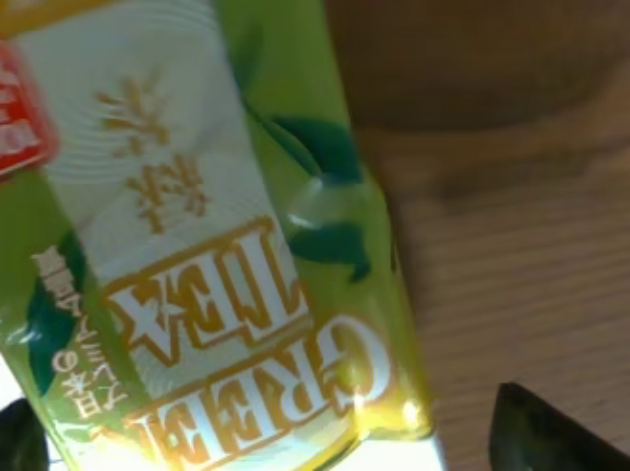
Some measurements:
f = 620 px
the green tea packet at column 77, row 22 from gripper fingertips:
6.6 cm
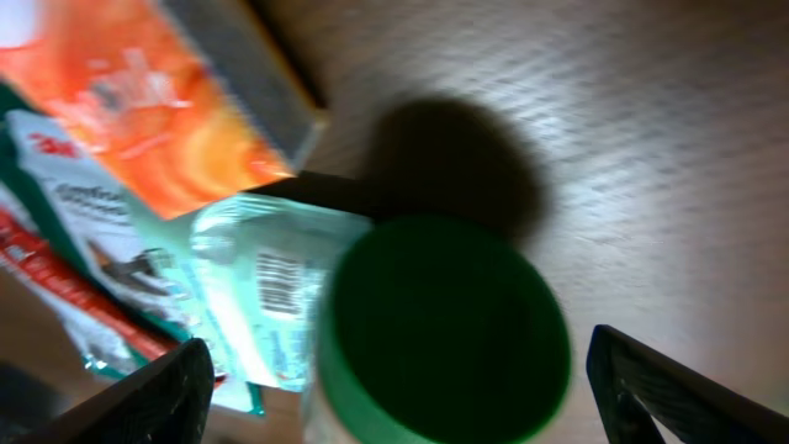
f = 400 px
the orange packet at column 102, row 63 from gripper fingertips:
8.9 cm
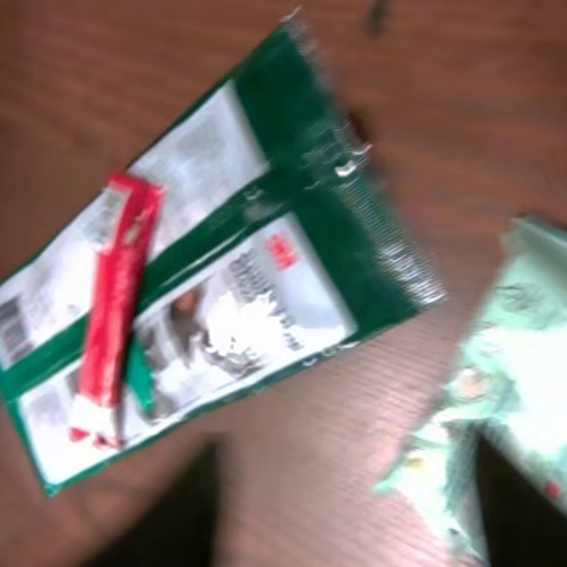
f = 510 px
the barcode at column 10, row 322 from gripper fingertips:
31.3 cm
